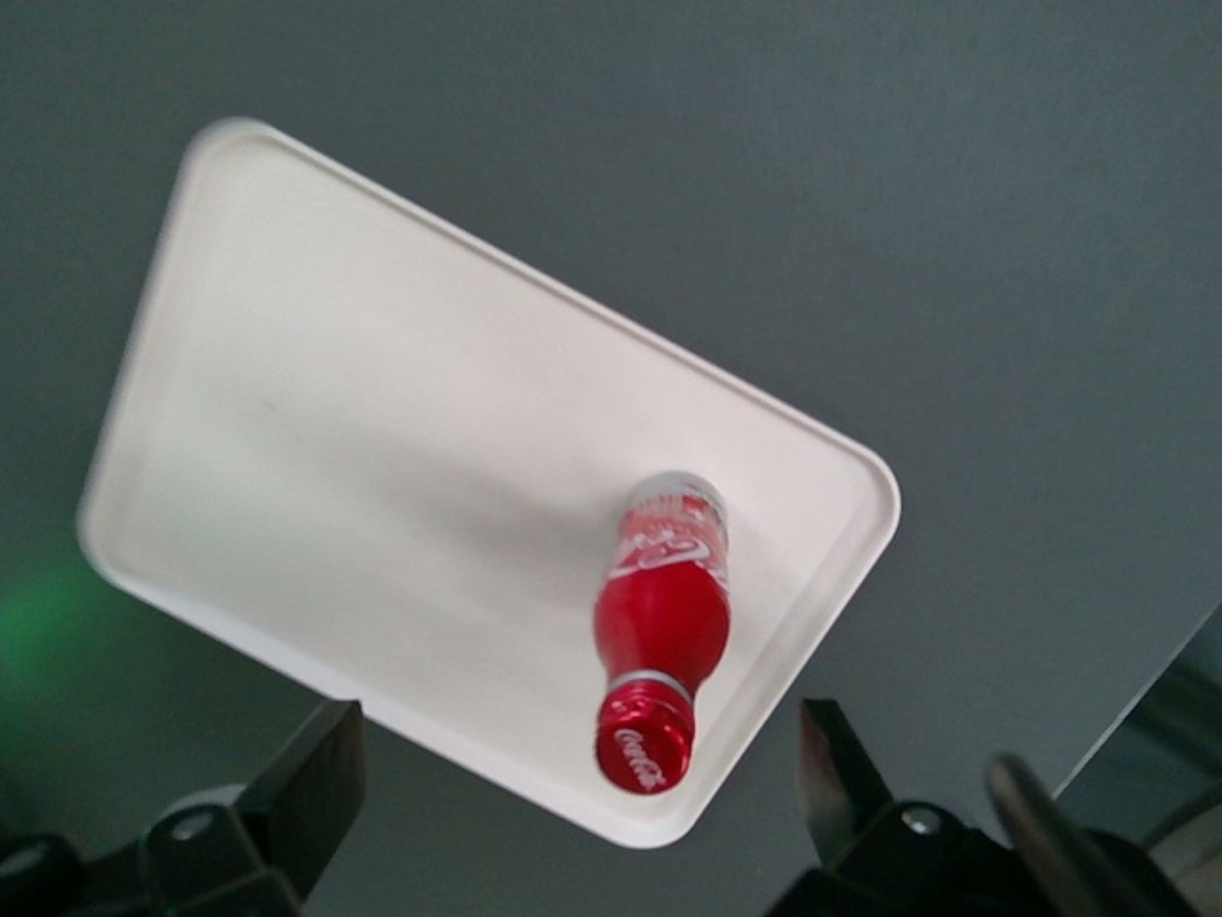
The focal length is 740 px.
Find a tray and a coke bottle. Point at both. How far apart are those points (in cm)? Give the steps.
Tray: at (379, 438), depth ≈ 37.1 cm
Coke bottle: at (663, 602), depth ≈ 24.0 cm
Offset across the image ≈ 14.7 cm
Depth offset = 37.1 - 24.0 = 13.1 cm
Distance = √(offset across the image² + depth offset²) = √(14.7² + 13.1²) = 19.7 cm
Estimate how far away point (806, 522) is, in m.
0.362
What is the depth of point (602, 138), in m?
0.327
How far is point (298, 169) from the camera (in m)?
0.341
